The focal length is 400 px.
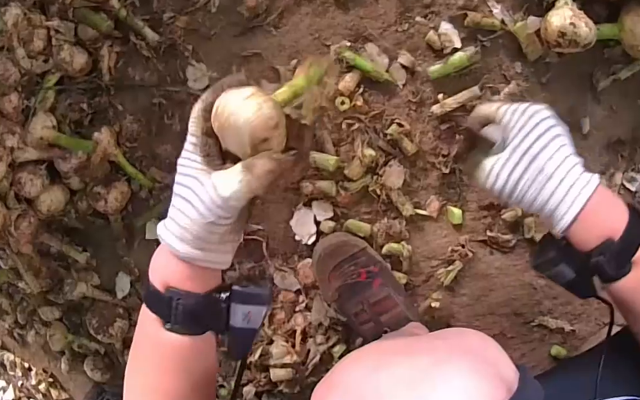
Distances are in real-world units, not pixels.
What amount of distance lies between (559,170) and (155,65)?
1.475 feet

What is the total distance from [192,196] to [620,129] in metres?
0.514

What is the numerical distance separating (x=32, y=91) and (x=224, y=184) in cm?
35.7

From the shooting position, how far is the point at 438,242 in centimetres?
48.3

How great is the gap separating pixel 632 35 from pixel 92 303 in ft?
2.931

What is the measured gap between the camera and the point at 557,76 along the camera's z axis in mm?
391

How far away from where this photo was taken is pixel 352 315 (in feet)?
1.581

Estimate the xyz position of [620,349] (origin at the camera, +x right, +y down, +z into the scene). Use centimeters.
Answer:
(36.9, 20.6, 36.9)

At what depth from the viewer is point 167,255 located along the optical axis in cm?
28.8

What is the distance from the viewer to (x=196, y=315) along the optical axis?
291mm

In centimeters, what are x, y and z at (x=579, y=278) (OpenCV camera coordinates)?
(21.7, 7.4, 28.0)

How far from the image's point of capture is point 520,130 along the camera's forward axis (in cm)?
25.7

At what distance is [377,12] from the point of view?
396 mm

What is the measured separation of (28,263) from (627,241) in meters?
0.719

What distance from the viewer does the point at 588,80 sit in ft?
1.276

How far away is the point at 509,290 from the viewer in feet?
1.655

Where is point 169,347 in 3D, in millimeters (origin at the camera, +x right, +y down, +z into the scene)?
(-118, 117, 278)
